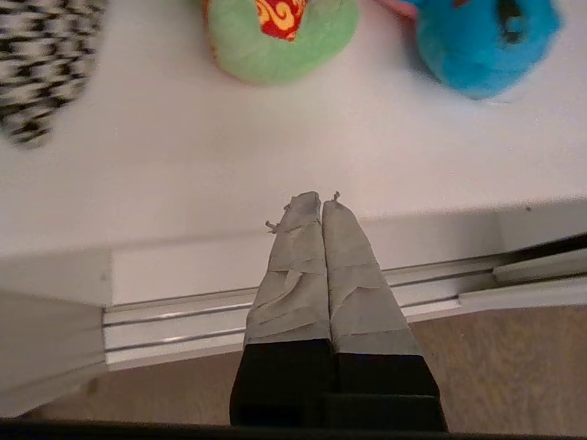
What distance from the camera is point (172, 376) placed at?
27.86 inches

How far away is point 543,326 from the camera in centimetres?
89.1

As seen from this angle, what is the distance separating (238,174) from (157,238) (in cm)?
7.2

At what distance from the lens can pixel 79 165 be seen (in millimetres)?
267

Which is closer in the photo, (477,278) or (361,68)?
(361,68)

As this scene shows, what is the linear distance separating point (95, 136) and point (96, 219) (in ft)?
0.204

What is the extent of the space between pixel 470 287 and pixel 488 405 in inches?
9.80

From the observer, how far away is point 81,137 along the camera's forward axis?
0.898 feet

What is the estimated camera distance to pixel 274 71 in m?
0.289

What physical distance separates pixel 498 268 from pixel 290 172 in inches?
26.60

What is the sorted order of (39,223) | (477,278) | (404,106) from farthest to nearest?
(477,278)
(404,106)
(39,223)

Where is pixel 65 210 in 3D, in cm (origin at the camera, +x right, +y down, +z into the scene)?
(-15.0, -0.6, 25.6)

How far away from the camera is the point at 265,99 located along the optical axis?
12.17 inches

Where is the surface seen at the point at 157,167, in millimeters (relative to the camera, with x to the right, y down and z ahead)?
(-95, -37, 276)

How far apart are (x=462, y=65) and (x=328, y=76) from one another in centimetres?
10.0

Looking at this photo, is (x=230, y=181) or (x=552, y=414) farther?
(x=552, y=414)

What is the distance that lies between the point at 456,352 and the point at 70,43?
854 millimetres

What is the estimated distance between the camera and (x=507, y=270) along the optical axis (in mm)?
774

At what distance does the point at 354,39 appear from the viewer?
1.126ft

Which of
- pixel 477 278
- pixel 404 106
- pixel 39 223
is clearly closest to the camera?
pixel 39 223

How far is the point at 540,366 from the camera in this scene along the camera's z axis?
864 millimetres

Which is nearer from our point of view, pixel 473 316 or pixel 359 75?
pixel 359 75

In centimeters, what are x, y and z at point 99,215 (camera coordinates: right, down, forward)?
(-12.9, -0.3, 25.9)
